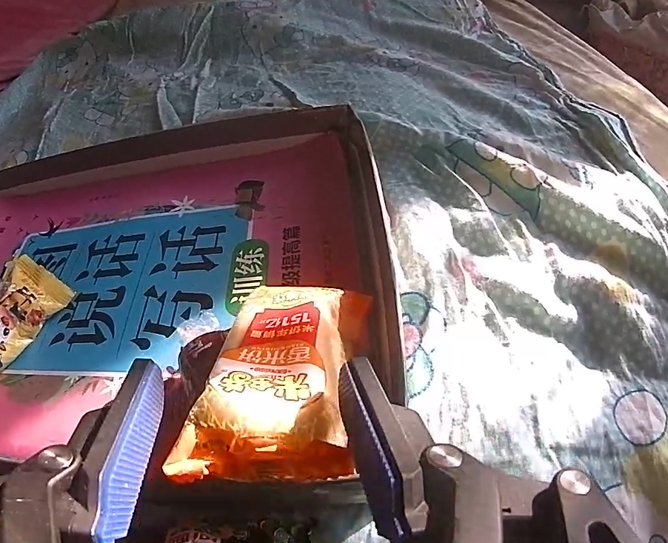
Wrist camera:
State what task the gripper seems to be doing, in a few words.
Picking up or placing a packaged snack

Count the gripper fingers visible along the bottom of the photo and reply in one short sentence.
There are two gripper fingers.

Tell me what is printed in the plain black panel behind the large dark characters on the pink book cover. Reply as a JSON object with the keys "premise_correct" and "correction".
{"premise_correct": false, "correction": "The panel behind the large dark characters is blue, not black."}

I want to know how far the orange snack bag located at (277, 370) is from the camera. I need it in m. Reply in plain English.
The camera is 0.138 meters from the orange snack bag located at (277, 370).

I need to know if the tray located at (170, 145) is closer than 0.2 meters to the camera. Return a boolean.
false

